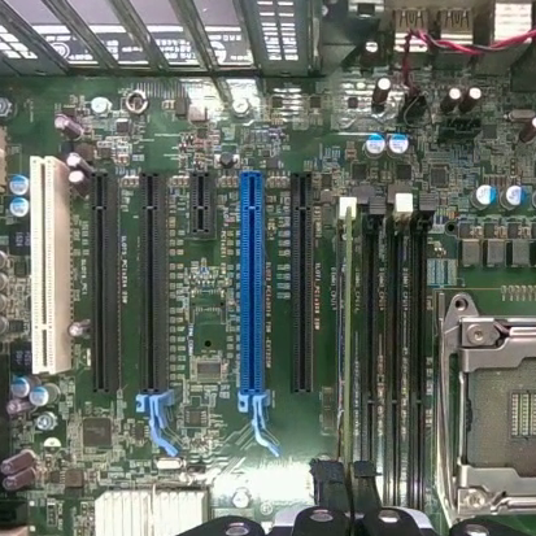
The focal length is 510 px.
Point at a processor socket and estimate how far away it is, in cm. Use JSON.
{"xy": [527, 409], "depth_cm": 21.7}
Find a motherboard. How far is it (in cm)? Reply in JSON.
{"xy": [262, 282], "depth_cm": 21.1}
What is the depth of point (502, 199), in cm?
21.4
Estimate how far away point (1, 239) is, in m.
0.213
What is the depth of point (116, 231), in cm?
21.2
